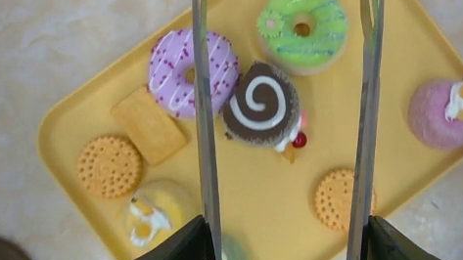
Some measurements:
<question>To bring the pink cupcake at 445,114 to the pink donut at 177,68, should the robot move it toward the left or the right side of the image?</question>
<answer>left</answer>
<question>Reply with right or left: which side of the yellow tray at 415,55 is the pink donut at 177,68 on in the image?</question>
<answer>left</answer>
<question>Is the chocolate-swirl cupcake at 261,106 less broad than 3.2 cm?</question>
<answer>no</answer>
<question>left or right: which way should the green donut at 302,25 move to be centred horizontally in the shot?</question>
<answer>left</answer>
